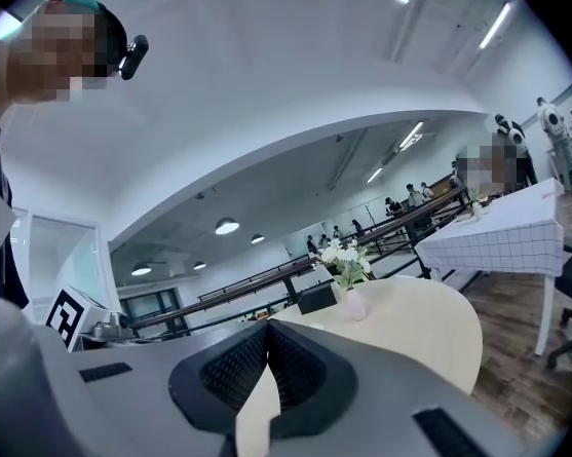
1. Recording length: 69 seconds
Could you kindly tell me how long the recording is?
69 seconds
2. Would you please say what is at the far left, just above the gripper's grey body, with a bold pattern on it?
It is a white panel with a black-and-white square marker on it.
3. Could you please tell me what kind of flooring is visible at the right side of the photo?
Wood-look flooring
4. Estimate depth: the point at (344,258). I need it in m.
around 0.54 metres
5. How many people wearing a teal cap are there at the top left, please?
Just one
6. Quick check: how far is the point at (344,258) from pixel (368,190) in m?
around 4.93 metres
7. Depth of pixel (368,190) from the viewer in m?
around 4.64 metres
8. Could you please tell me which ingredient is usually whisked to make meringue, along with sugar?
Egg whites
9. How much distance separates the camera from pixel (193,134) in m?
around 1.40 metres
